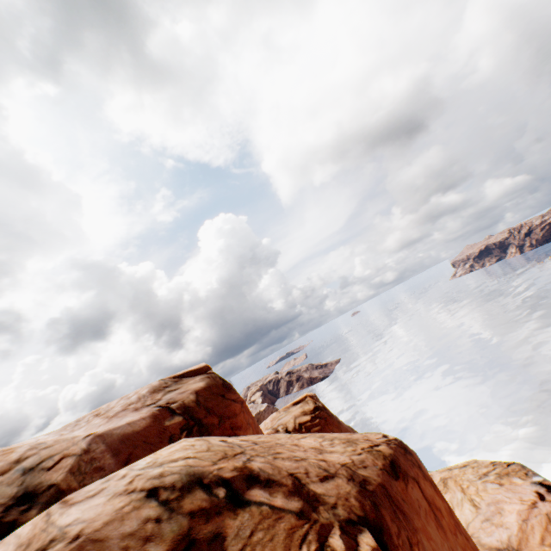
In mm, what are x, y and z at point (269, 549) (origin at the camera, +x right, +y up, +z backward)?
(-94, -4623, -4645)

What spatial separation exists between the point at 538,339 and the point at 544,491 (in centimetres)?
6312

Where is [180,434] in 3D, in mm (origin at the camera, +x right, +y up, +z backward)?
(-3755, -6270, -10875)

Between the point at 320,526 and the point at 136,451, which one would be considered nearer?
the point at 320,526

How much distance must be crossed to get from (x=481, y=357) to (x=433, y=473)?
6187cm

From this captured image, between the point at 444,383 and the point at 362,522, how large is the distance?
6968cm

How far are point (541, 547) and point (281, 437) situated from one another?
1110 centimetres

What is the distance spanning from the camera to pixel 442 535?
7.87m

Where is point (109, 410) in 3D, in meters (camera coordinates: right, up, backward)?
(-7.84, -6.37, -13.03)

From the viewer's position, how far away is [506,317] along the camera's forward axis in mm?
79500

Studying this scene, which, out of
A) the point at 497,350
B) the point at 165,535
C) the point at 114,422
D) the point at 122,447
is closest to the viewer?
the point at 165,535

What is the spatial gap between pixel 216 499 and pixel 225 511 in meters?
0.32

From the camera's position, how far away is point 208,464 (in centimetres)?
647

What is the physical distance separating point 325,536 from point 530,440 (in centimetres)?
4755

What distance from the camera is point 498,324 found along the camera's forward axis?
77750mm

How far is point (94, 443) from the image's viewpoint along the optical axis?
9.10 metres

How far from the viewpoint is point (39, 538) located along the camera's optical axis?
4574 millimetres

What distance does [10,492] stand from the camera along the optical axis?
7.05 m

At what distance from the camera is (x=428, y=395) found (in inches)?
2392

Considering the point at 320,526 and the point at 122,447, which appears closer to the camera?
the point at 320,526

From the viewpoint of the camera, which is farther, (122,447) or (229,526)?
(122,447)

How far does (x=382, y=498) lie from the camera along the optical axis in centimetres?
690

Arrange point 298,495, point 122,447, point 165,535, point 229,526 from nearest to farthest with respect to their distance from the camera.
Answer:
point 165,535
point 229,526
point 298,495
point 122,447
